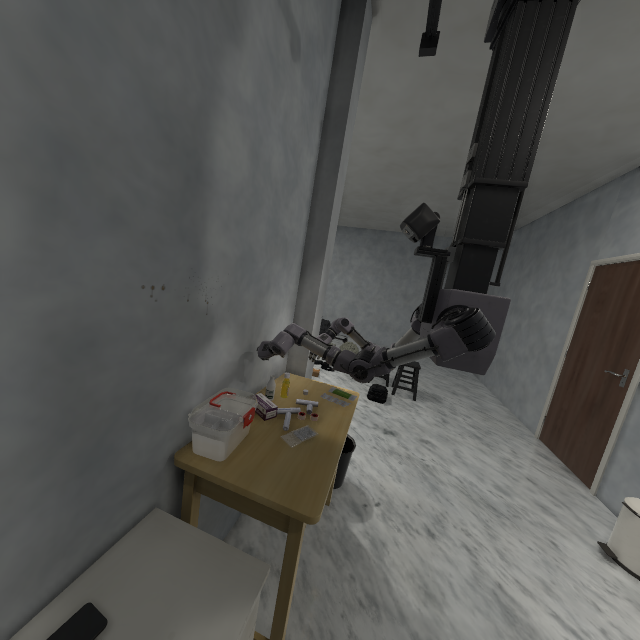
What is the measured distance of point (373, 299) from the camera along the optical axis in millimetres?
6497

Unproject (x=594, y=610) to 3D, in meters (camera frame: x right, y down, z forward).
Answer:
(1.361, 1.440, 1.223)

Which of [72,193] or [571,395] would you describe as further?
[571,395]

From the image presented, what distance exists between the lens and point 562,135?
207.7 centimetres

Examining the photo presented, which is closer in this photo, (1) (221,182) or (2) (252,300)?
(1) (221,182)

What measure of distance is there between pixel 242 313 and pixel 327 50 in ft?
4.696

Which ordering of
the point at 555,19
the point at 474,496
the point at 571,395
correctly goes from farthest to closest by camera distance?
the point at 571,395 > the point at 474,496 > the point at 555,19

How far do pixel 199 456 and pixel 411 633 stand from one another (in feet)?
3.872

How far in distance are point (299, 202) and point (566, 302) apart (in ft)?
11.115

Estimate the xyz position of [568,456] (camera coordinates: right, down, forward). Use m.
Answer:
(2.415, 1.327, 2.398)

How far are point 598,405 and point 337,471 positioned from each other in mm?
2439

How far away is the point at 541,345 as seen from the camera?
124.40 inches

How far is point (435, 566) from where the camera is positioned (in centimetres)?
130.3

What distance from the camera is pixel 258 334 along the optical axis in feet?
3.863

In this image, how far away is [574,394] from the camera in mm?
2481

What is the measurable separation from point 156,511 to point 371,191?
14.205 feet

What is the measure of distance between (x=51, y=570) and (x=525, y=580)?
2023mm

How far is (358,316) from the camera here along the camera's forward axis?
261.92 inches

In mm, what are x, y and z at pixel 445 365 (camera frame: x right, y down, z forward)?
(412, 149, 810)

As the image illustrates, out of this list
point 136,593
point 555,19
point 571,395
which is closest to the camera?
point 136,593

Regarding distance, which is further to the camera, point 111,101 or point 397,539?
point 397,539

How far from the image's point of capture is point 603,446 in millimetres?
2074

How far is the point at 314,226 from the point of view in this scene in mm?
1474
